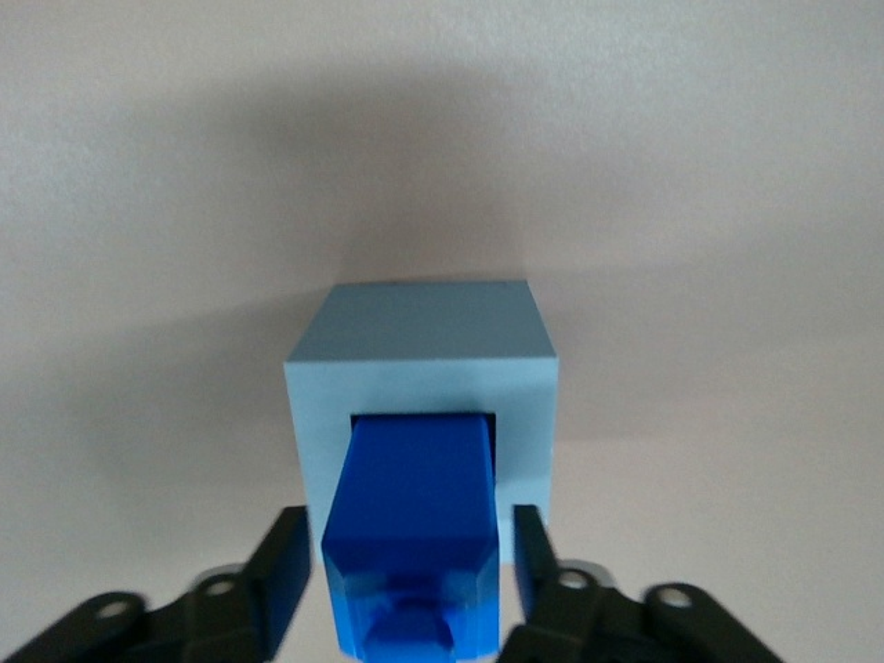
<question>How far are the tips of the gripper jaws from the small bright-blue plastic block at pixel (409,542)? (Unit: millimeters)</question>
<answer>approx. 25 millimeters</answer>
